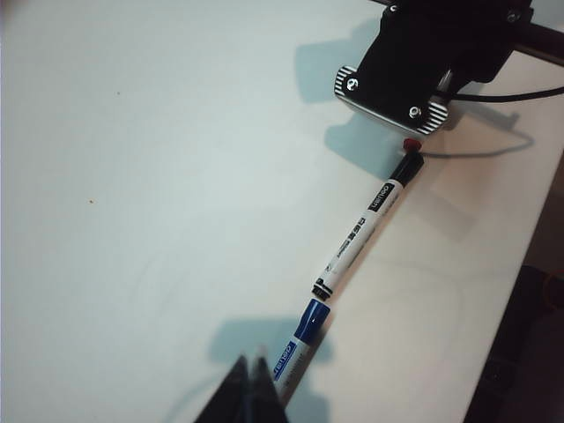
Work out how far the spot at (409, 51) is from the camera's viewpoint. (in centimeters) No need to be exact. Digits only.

24

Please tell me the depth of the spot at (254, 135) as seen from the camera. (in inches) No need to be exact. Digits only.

15

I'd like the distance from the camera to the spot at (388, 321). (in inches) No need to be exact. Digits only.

12

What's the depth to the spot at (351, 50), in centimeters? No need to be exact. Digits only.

40

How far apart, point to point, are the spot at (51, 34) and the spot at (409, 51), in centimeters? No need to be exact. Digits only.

41

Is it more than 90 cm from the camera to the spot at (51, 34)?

No.

